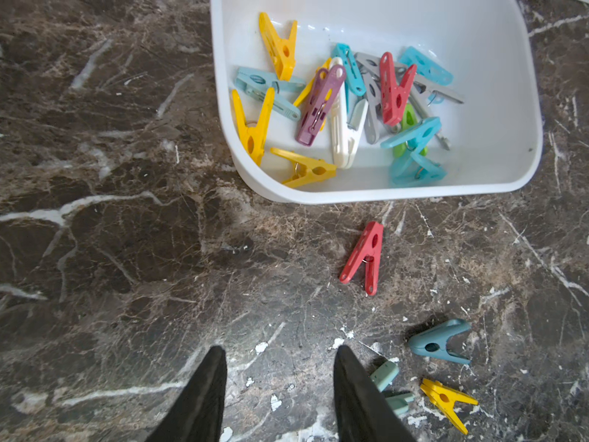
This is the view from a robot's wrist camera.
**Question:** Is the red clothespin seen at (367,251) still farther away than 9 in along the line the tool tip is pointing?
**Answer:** nope

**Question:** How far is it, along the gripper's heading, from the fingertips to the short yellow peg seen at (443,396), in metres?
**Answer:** 0.064 m

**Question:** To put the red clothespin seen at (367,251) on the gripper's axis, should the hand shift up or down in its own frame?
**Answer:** down

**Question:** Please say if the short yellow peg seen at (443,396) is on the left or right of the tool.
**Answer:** right

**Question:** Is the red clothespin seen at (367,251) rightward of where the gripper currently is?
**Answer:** yep

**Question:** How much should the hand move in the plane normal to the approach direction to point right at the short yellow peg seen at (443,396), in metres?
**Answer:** 0.142 m right, then 0.135 m down

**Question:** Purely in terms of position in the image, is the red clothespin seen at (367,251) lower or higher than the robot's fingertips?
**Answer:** higher

